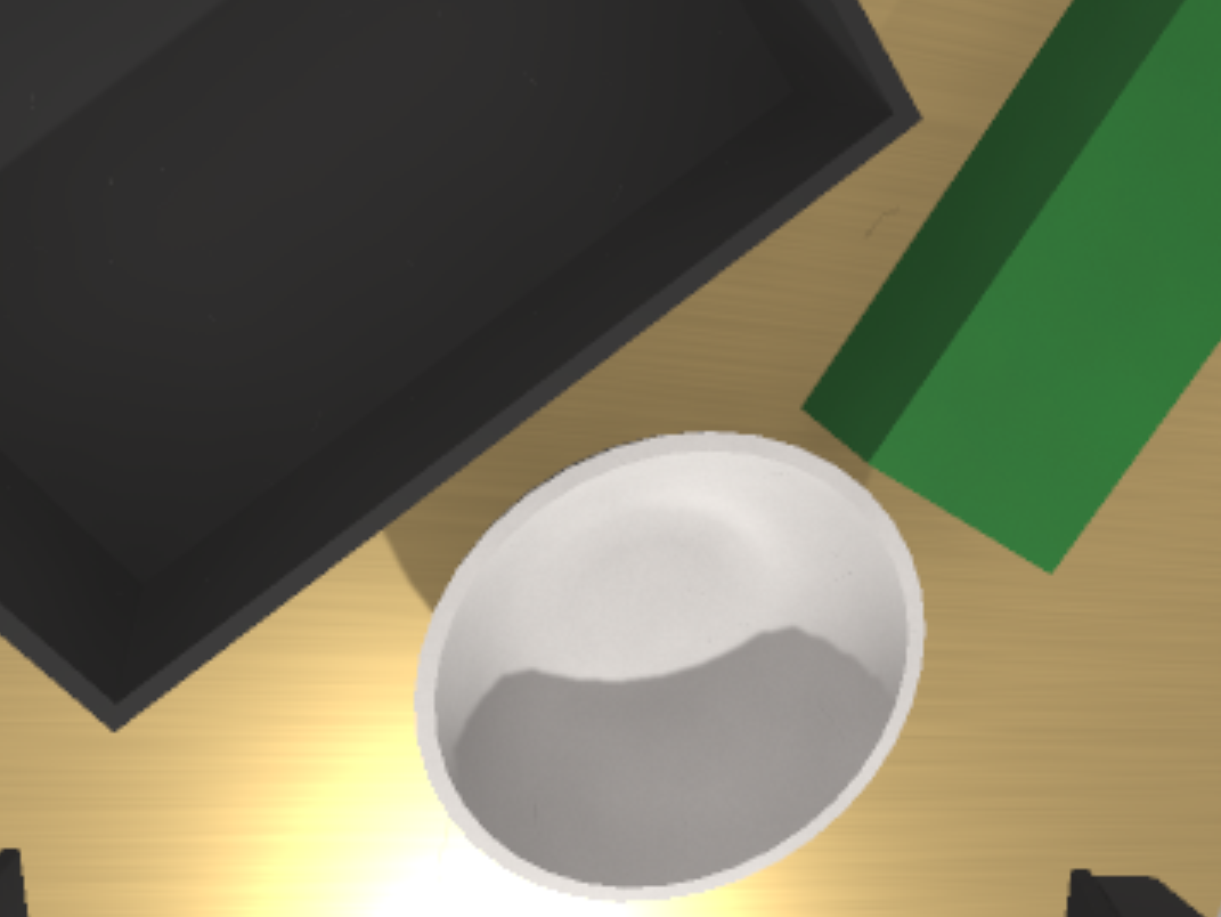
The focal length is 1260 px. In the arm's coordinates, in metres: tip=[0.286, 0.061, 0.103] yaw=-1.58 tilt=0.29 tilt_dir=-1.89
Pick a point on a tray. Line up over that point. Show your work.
Tray: pixel (268, 145)
Where the gripper would land: (460, 603)
Offset right in the picture ≈ -0.023 m
Offset up in the picture ≈ 0.065 m
Picture right, in the arm's axes = (cos(yaw), sin(yaw)) = (cos(-1.58), sin(-1.58)) = (-0.009, -1.000)
Picture up, in the arm's axes = (-sin(yaw), cos(yaw)) = (1.000, -0.009)
Move = offset right × picture right + offset up × picture up = -0.023 × (-0.009, -1.000) + 0.065 × (1.000, -0.009) = (0.065, 0.022) m
Goal = tip + move = (0.286, 0.061) + (0.065, 0.022) = (0.351, 0.083) m
Distance to move = √(0.065² + 0.022²) = 0.069 m
Lined up before the move (within 0.02 m)? 0.069 ≥ 0.02, so no
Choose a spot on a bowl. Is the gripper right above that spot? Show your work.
Bowl: pixel (668, 665)
Where the gripper would land: (460, 603)
Offset right in the picture ≈ 0.037 m
Offset up in the picture ≈ -0.025 m
Picture right, in the arm's axes = (cos(yaw), sin(yaw)) = (cos(-1.58), sin(-1.58)) = (-0.009, -1.000)
Picture up, in the arm's axes = (-sin(yaw), cos(yaw)) = (1.000, -0.009)
Move = offset right × picture right + offset up × picture up = 0.037 × (-0.009, -1.000) + (-0.025) × (1.000, -0.009) = (-0.025, -0.037) m
Goal = tip + move = (0.286, 0.061) + (-0.025, -0.037) = (0.261, 0.024) m
Distance to move = √((-0.025)² + (-0.037)²) = 0.045 m
Lined up (within 0.02 m)? 0.045 ≥ 0.02, so no
